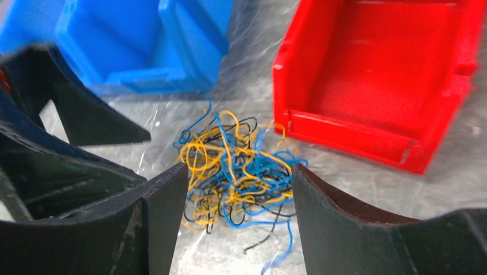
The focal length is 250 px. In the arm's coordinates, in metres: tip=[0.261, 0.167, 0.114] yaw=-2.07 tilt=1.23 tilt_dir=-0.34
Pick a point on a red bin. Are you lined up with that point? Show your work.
Red bin: at (374, 68)
Going straight down, the gripper lands at: (285, 187)
Offset right in the image: about 0.093 m
Offset up in the image: about 0.109 m
Image right, in the arm's axes = (cos(yaw), sin(yaw)) = (cos(-2.07), sin(-2.07)) = (-0.479, -0.878)
Image up, in the arm's axes = (-sin(yaw), cos(yaw)) = (0.878, -0.479)
Move = offset right * image right + offset up * image up = 0.093 * (-0.479, -0.878) + 0.109 * (0.878, -0.479) = (0.051, -0.134) m
New position = tip + move = (0.261, 0.167) + (0.051, -0.134) = (0.312, 0.033) m
Length of the move = sqrt(0.051^2 + (-0.134)^2) = 0.143 m
Lined up (within 0.02 m)? 0.143 >= 0.02, so no
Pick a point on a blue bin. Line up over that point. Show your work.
Blue bin: at (146, 46)
Going straight down, the gripper lands at: (285, 187)
Offset right in the image: about -0.195 m
Offset up in the image: about 0.211 m
Image right, in the arm's axes = (cos(yaw), sin(yaw)) = (cos(-2.07), sin(-2.07)) = (-0.479, -0.878)
Image up, in the arm's axes = (-sin(yaw), cos(yaw)) = (0.878, -0.479)
Move = offset right * image right + offset up * image up = -0.195 * (-0.479, -0.878) + 0.211 * (0.878, -0.479) = (0.279, 0.070) m
New position = tip + move = (0.261, 0.167) + (0.279, 0.070) = (0.540, 0.237) m
Length of the move = sqrt(0.279^2 + 0.070^2) = 0.288 m
Lined up before moving (within 0.02 m)? 0.288 >= 0.02, so no
